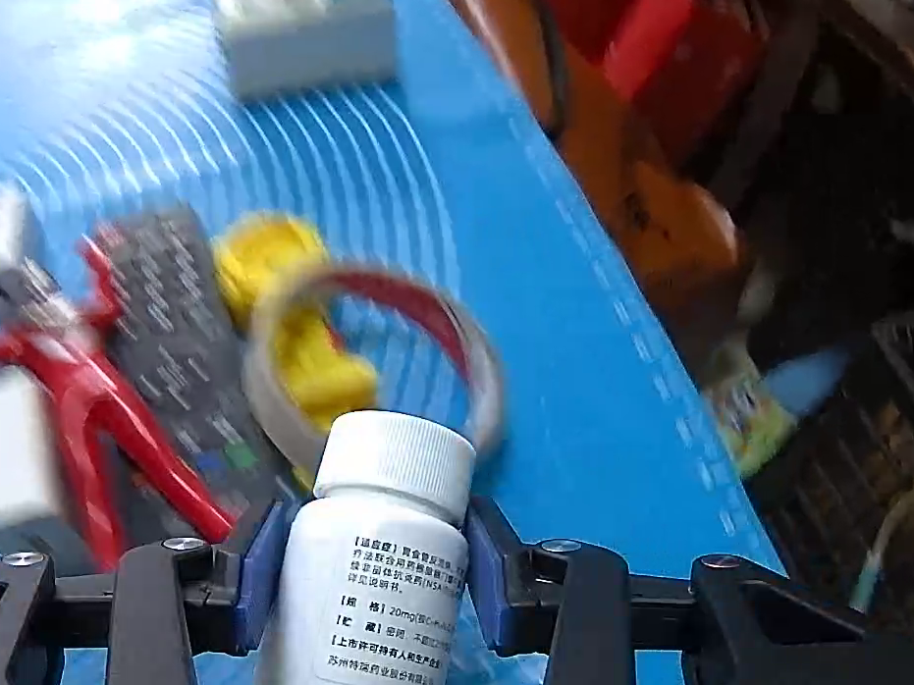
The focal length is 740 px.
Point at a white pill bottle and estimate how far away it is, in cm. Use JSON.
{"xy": [369, 577], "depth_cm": 11.5}
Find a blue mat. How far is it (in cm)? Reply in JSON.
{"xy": [143, 121], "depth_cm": 36.6}
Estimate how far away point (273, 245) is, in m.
0.280
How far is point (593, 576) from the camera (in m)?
0.088
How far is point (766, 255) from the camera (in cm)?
72.4
